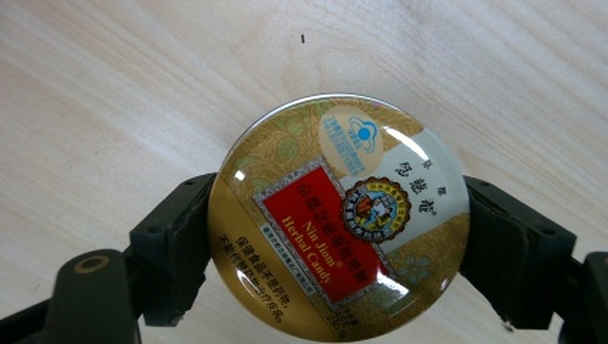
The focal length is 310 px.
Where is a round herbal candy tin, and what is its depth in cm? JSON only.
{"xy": [339, 204], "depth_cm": 6.8}
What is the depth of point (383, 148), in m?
0.07
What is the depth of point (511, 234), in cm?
6.4
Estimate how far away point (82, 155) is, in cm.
12.9
